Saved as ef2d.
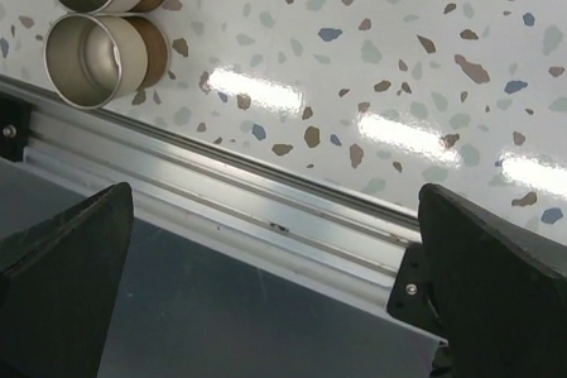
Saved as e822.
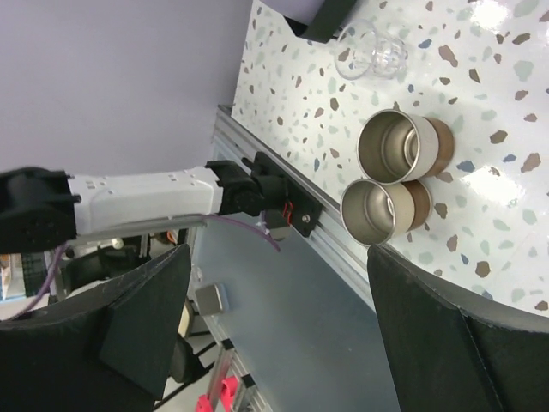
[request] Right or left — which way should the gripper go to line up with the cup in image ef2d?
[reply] left
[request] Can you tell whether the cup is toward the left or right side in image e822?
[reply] right
